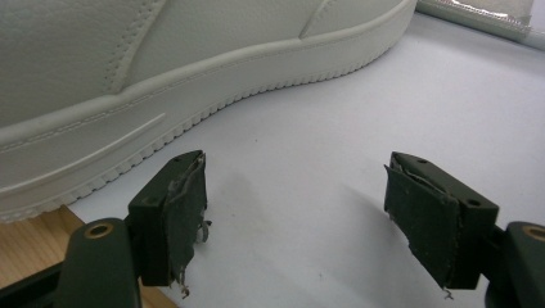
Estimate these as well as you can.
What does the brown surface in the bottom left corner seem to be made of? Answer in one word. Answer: Wood
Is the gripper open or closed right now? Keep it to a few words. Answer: It's open
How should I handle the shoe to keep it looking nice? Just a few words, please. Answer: Gently, with clean grippers
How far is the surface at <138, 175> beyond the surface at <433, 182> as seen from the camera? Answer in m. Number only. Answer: 0.042
